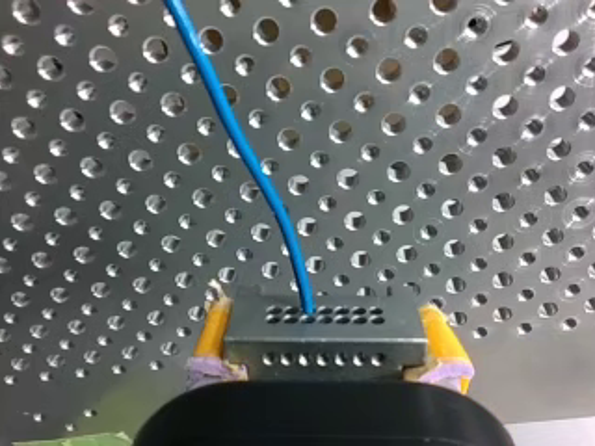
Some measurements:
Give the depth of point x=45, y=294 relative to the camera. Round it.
About 10 inches.
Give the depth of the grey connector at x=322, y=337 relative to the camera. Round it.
About 5 inches.
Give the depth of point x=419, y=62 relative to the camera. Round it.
About 8 inches.
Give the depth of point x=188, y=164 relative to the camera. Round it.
About 9 inches.
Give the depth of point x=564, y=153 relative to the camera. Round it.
About 8 inches.
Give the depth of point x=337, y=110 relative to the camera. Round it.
About 8 inches.
